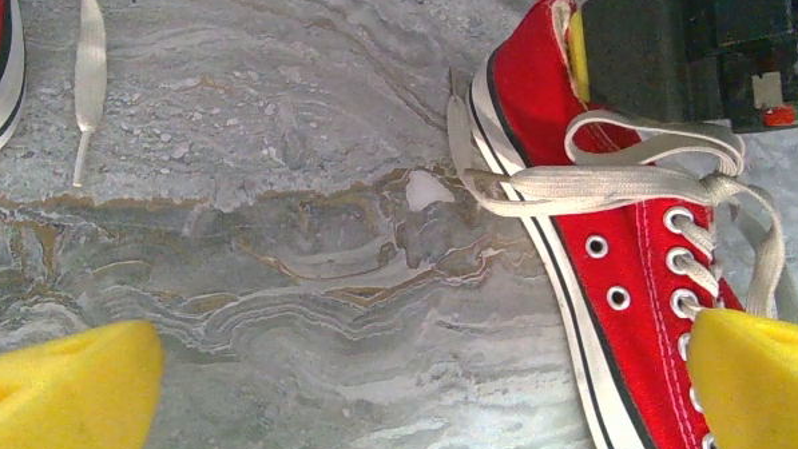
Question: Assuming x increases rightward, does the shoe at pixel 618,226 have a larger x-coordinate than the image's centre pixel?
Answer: yes

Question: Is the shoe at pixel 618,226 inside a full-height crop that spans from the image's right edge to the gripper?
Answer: yes

